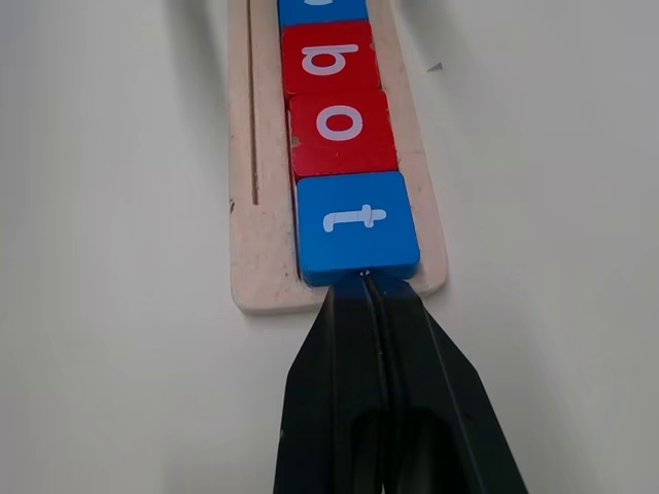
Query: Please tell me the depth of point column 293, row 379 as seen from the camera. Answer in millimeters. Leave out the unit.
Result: 69
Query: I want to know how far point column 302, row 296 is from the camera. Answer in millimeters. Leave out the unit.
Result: 112
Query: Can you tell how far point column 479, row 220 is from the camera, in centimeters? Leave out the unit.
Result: 12.7
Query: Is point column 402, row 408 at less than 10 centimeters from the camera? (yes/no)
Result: yes
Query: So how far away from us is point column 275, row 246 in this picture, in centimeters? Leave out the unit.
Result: 11.7
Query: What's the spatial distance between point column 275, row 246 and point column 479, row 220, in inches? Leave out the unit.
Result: 2.5
